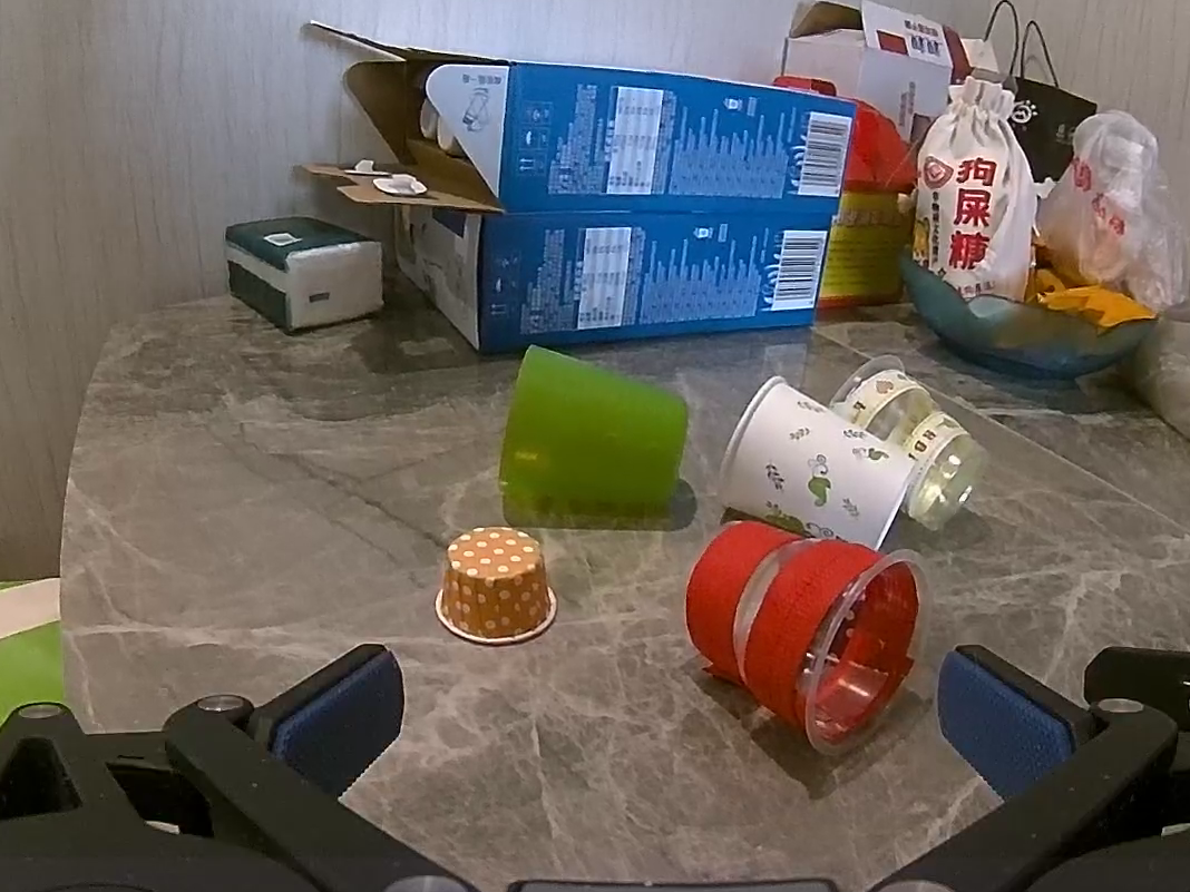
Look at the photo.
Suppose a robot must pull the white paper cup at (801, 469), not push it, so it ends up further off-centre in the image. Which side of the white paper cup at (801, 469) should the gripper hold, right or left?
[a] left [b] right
b
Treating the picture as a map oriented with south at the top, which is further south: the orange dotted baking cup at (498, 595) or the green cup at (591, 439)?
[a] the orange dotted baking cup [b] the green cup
b
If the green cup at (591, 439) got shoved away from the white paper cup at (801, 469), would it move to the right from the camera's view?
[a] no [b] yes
a
